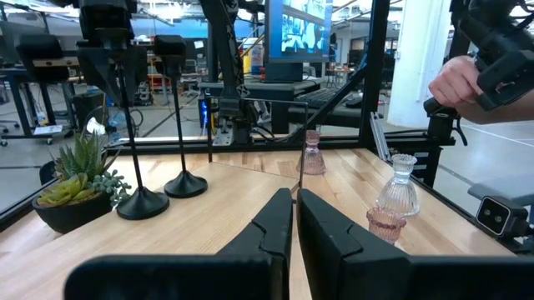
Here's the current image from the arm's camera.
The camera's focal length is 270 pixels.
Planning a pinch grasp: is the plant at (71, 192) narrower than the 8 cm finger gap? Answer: yes
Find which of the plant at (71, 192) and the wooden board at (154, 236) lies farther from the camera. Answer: The more distant is the plant.
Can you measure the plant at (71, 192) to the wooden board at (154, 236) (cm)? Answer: About 16.1 cm, straight-line.
